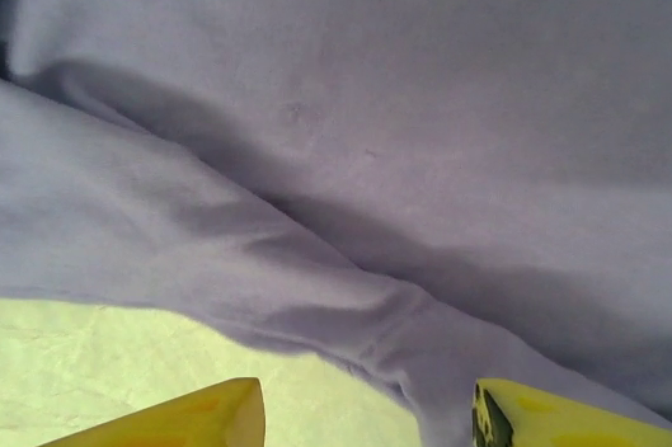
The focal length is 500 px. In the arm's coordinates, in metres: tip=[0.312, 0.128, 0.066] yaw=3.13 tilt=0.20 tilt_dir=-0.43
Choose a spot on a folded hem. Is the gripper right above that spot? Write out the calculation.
Folded hem: pixel (379, 316)
Going straight down, the gripper lands at: (403, 264)
Gap right in the picture: about -0.006 m
Gap up in the picture: about -0.014 m
Picture right, in the arm's axes = (cos(yaw), sin(yaw)) = (cos(3.13), sin(3.13)) = (-1.000, 0.012)
Picture up, in the arm's axes = (-sin(yaw), cos(yaw)) = (-0.012, -1.000)
Move = gap right * picture right + gap up * picture up = -0.006 * (-1.000, 0.012) + (-0.014) * (-0.012, -1.000) = (0.006, 0.014) m
Target = tip + move = (0.312, 0.128) + (0.006, 0.014) = (0.318, 0.142) m
Length of the move = sqrt(0.006^2 + 0.014^2) = 0.015 m
Lined up (within 0.02 m)? 0.015 < 0.02, so yes
